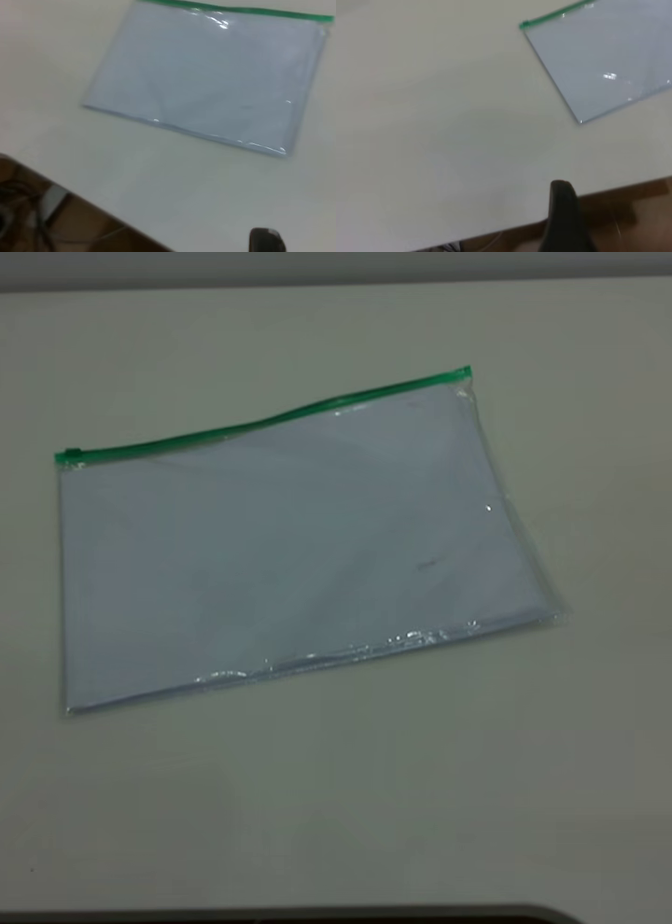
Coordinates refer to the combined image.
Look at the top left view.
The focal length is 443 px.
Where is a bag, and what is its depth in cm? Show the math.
Pixel: (212, 68)
Edges: (114, 39), (309, 88)
Apparent span = √((309 − 114)² + (88 − 39)²) = 201 px
Physical span ≈ 30.8 cm
Distance from the camera = focal length × physical span ÷ apparent span = 443 × 30.8 ÷ 201 = 67.9 cm
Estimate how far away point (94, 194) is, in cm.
58.7
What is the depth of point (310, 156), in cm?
57.1
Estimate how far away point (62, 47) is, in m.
0.710
